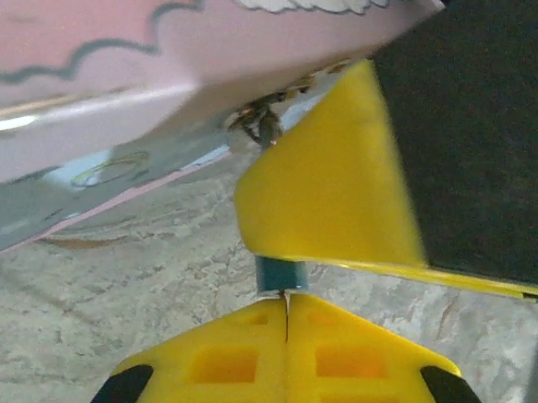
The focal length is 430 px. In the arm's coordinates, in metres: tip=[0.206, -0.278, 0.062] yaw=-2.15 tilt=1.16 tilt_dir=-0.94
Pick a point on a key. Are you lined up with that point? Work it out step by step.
Key: pixel (285, 304)
Going straight down, the gripper lands at: (280, 319)
Offset right in the picture ≈ -0.006 m
Offset up in the picture ≈ 0.001 m
Picture right, in the arm's axes = (cos(yaw), sin(yaw)) = (cos(-2.15), sin(-2.15)) = (-0.547, -0.837)
Picture up, in the arm's axes = (-sin(yaw), cos(yaw)) = (0.837, -0.547)
Move = offset right × picture right + offset up × picture up = -0.006 × (-0.547, -0.837) + 0.001 × (0.837, -0.547) = (0.004, 0.004) m
Target = tip + move = (0.206, -0.278) + (0.004, 0.004) = (0.210, -0.274) m
Length of the move = √(0.004² + 0.004²) = 0.006 m
Lined up (within 0.02 m)? 0.006 < 0.02, so yes
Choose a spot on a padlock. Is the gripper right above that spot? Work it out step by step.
Padlock: pixel (282, 275)
Going straight down, the gripper lands at: (280, 319)
Offset right in the picture ≈ -0.007 m
Offset up in the picture ≈ 0.006 m
Picture right, in the arm's axes = (cos(yaw), sin(yaw)) = (cos(-2.15), sin(-2.15)) = (-0.547, -0.837)
Picture up, in the arm's axes = (-sin(yaw), cos(yaw)) = (0.837, -0.547)
Move = offset right × picture right + offset up × picture up = -0.007 × (-0.547, -0.837) + 0.006 × (0.837, -0.547) = (0.009, 0.003) m
Target = tip + move = (0.206, -0.278) + (0.009, 0.003) = (0.215, -0.275) m
Length of the move = √(0.009² + 0.003²) = 0.009 m
Lined up (within 0.02 m)? 0.009 < 0.02, so yes
